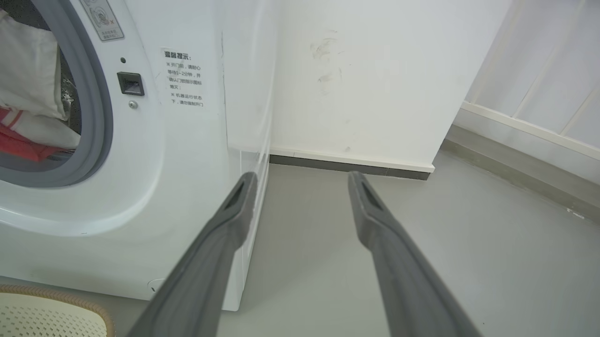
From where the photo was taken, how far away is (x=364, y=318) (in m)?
0.517

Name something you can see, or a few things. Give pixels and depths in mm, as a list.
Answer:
- white wall (375, 70): 764 mm

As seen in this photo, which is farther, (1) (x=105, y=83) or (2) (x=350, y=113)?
(2) (x=350, y=113)

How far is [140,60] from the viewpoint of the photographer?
0.217 m

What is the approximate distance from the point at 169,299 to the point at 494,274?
0.871 m

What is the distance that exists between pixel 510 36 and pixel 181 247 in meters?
1.601

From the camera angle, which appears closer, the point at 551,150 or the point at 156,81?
the point at 156,81

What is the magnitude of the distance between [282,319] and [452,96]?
87.1 centimetres

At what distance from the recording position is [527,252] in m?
0.706

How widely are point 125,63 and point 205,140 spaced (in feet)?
0.345

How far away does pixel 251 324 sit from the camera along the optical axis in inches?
19.12

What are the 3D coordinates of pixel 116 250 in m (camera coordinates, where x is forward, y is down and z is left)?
(0.363, 0.138, 0.296)

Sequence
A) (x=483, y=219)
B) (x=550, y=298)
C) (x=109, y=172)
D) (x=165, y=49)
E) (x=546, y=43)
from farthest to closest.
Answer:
1. (x=546, y=43)
2. (x=483, y=219)
3. (x=550, y=298)
4. (x=109, y=172)
5. (x=165, y=49)

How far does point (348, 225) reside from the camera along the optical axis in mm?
748

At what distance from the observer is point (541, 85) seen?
3.432 feet

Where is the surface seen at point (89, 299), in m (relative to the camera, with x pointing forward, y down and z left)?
(0.472, 0.291, 0.455)

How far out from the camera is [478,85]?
1.224 metres

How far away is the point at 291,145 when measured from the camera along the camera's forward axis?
0.950m
